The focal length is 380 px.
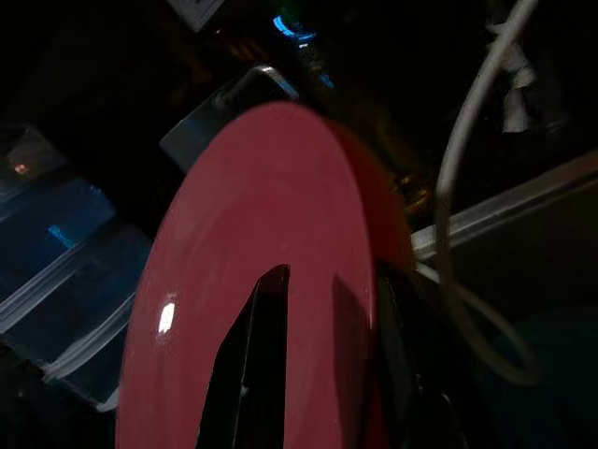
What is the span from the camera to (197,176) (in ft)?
0.829

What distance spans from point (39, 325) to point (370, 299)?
0.569 meters

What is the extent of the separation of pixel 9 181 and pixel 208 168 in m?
0.443

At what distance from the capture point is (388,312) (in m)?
0.083

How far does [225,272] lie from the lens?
0.684ft

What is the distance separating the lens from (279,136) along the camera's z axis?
0.175 m

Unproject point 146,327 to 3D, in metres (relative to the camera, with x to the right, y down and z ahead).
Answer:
(-0.098, 0.071, 0.238)

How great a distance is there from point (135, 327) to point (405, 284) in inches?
8.22

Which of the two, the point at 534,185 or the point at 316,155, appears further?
the point at 534,185

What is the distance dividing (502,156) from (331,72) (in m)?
0.206

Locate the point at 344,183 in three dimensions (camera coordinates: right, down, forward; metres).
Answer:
(0.014, -0.010, 0.121)

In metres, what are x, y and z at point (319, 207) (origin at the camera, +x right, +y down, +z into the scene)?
(0.007, -0.003, 0.147)

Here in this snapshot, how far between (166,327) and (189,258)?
4.7 centimetres

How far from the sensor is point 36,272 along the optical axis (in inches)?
20.29

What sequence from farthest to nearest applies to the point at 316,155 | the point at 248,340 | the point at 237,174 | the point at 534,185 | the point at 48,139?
the point at 48,139
the point at 534,185
the point at 237,174
the point at 316,155
the point at 248,340

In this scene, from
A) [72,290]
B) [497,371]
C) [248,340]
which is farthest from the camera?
[72,290]

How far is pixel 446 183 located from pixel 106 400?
550 millimetres

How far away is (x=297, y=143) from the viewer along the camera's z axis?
6.36 inches

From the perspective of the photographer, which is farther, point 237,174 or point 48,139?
point 48,139

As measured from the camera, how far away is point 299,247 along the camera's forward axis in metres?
0.161

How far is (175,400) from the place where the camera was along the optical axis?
0.726 feet

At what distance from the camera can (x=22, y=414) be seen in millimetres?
541

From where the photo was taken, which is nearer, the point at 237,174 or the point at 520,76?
the point at 237,174
